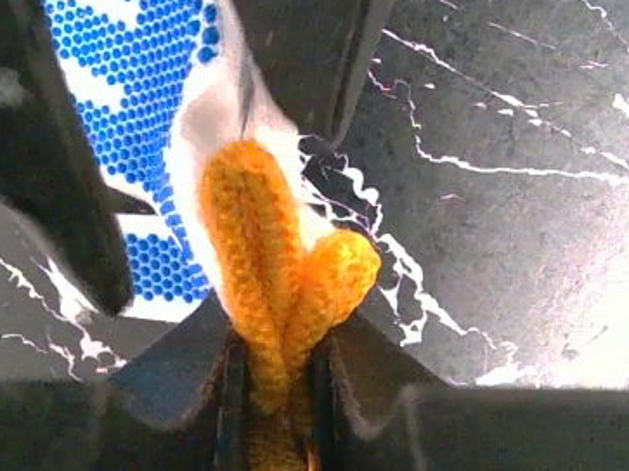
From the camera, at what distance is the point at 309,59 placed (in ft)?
0.33

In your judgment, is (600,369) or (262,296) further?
(600,369)

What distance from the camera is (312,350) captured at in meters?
0.11

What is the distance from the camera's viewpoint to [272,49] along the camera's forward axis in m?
0.10

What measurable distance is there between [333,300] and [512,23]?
0.389ft

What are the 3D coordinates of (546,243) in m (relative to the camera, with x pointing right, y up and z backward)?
(0.065, -0.002, -0.194)

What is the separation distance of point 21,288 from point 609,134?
202 mm

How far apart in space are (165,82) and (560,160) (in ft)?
0.38

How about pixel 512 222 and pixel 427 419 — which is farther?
pixel 512 222

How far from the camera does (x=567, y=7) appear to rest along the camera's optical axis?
0.18m

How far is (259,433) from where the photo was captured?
0.11 meters

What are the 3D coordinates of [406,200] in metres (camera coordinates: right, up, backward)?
(0.027, 0.011, -0.202)

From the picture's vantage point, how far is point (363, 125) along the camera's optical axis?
0.20m

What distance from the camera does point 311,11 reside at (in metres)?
0.09

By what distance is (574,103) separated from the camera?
185mm

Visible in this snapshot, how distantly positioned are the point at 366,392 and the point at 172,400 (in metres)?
0.02

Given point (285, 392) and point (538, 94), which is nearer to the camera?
point (285, 392)

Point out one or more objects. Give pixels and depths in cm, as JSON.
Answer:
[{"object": "blue-dotted glove", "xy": [118, 26], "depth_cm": 20.3}]
